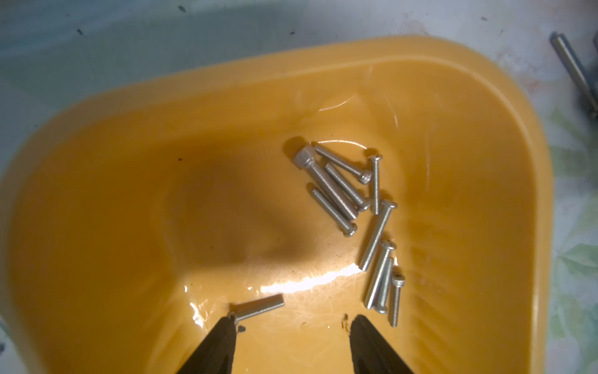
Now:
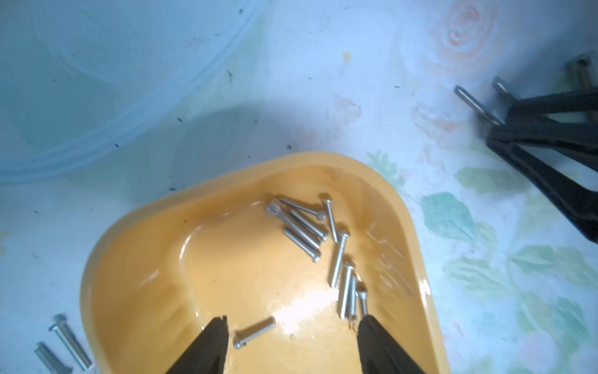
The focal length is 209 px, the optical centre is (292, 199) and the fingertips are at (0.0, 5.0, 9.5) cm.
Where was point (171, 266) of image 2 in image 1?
[155, 224]
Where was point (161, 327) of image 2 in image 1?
[135, 303]
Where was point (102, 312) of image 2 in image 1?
[35, 286]
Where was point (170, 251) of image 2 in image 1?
[156, 202]
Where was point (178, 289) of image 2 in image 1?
[163, 255]
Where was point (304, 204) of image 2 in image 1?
[344, 159]
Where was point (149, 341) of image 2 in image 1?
[116, 317]
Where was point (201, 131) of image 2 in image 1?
[212, 26]
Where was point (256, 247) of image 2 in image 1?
[273, 208]
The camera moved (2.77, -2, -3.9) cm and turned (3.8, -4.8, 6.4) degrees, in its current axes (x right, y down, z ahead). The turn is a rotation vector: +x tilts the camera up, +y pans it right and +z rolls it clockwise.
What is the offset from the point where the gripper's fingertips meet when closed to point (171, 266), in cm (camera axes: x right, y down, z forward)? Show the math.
In image 1: (155, 224)
Lens distortion: small, but non-square pixels can throw off triangulation
Depth ≈ 15.3 cm
Right of the camera ≈ -8.8 cm
Down from the camera ≈ 4.5 cm
From the fingertips = (right, down, depth) - fingertips = (-8.8, 4.5, 15.3) - (0.0, 5.0, 9.5) = (-8.8, -0.5, 5.8) cm
Would closing now pinch that exact spot? no
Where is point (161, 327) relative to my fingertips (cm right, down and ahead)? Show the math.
In image 1: (135, 303)
Lens distortion: small
Without the rotation = (135, 303) rotated by (-3.8, 4.8, -6.4) degrees = (168, 330)
Disparity in x = 168 - 161 = 7 px, too small to triangulate
Depth ≈ 13.8 cm
Right of the camera ≈ -8.7 cm
Down from the camera ≈ 7.8 cm
From the fingertips = (right, down, depth) - fingertips = (-8.7, 7.8, 13.8) - (0.0, 5.0, 9.5) = (-8.7, 2.8, 4.3) cm
Would closing now pinch that exact spot? no
